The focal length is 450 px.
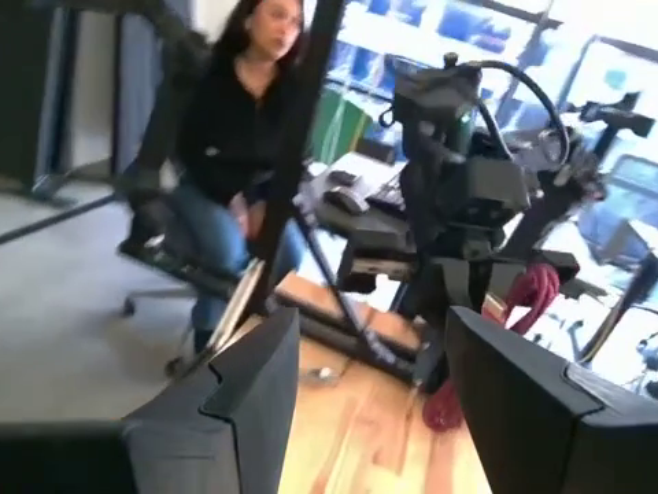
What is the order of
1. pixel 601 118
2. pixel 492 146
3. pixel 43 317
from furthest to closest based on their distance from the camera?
pixel 43 317
pixel 601 118
pixel 492 146

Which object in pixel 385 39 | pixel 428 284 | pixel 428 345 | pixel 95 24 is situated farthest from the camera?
pixel 385 39

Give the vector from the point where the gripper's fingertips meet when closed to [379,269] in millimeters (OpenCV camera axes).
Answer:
(25, -2, 220)

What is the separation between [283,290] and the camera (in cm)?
86.7

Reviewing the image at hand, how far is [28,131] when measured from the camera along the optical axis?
2413mm

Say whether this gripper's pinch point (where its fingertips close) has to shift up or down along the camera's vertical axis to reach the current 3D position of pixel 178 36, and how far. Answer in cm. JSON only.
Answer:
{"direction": "up", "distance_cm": 34.2}

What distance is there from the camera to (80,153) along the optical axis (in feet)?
9.30

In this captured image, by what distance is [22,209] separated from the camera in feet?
7.75

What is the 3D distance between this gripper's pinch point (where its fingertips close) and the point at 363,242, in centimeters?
20.5

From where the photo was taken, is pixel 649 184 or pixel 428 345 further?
pixel 649 184

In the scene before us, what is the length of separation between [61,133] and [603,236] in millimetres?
3530

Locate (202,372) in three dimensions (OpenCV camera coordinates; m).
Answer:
(-0.021, 0.020, 0.072)

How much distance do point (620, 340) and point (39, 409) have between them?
3046mm

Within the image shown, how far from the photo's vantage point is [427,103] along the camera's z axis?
33.2cm

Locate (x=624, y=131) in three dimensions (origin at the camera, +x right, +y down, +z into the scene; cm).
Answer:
(83.2, -32.6, 122.6)

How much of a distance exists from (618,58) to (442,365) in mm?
3331

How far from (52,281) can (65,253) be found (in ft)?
0.78

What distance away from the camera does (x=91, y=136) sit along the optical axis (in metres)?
2.84

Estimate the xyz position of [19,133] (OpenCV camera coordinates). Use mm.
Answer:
(-1682, -616, 2429)

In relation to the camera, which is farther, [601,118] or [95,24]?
[95,24]

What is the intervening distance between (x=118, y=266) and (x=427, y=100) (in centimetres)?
213.6

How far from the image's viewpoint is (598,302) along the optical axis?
122.75 inches

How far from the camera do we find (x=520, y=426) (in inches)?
2.83

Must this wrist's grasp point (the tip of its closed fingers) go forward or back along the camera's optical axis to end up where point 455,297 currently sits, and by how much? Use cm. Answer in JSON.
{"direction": "forward", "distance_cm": 20.4}

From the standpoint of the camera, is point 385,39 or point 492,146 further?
point 385,39

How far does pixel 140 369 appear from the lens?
1649mm

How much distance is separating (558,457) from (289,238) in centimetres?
69.1
